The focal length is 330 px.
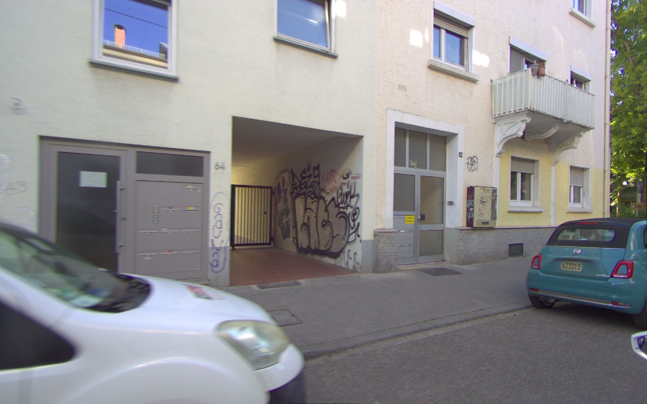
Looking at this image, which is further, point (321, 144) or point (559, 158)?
point (559, 158)

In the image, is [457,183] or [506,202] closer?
[457,183]

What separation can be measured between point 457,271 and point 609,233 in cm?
308

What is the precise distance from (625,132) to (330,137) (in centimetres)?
1593

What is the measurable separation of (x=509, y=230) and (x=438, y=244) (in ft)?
7.80

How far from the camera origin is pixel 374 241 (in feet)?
23.3

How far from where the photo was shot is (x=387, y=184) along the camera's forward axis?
7.40 m

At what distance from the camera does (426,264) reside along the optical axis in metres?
8.10

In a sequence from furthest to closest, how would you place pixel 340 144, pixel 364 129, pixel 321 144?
pixel 321 144 > pixel 340 144 > pixel 364 129

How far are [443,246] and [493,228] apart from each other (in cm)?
166

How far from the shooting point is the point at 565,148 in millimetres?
11663

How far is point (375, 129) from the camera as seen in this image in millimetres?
7234

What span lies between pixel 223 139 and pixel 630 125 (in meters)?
19.1

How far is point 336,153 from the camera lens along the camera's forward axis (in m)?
7.87

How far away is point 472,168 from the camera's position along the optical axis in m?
8.98

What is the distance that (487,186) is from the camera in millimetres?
8855

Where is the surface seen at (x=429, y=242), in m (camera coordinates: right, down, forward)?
(2.86, 1.00, 9.15)

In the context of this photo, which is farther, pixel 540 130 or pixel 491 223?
pixel 540 130

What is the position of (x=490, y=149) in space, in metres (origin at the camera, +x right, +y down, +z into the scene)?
(4.63, -1.49, 9.35)

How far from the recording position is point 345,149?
7.56 metres

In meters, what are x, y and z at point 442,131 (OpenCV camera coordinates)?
(3.00, -1.82, 8.55)

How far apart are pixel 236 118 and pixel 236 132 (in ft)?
6.33

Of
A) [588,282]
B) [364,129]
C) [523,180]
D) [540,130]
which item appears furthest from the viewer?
[523,180]
